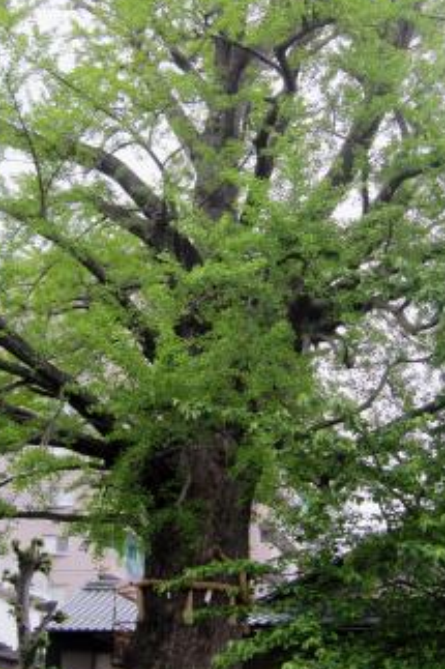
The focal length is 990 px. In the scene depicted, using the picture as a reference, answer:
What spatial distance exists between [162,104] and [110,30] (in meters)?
1.00

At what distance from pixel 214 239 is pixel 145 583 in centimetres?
401

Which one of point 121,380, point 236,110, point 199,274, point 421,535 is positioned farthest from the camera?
point 236,110

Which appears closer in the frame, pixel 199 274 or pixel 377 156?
pixel 199 274

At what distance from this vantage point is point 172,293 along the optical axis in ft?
29.6

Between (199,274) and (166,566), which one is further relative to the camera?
(166,566)

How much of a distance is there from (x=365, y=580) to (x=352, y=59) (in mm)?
5362

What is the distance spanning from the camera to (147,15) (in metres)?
10.1

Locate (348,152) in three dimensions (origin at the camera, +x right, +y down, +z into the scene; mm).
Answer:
(1368, -1978, 10772)

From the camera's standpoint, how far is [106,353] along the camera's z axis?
9.06 meters

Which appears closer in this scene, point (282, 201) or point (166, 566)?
point (282, 201)

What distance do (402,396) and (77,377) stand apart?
4002mm

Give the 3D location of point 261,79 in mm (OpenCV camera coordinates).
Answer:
(480, -3124, 12131)

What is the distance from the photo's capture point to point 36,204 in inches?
382

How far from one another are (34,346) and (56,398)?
648 mm

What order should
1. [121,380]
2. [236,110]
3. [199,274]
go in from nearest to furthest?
[199,274] → [121,380] → [236,110]

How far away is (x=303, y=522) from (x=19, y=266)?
442 centimetres

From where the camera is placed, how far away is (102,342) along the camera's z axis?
29.3 ft

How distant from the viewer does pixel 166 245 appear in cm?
1130

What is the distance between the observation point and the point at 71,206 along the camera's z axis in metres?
10.9

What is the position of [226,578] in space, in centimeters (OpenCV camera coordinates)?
(4, 255, 1035)

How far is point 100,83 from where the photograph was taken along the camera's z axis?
9.77m

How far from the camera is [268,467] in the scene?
8.03m
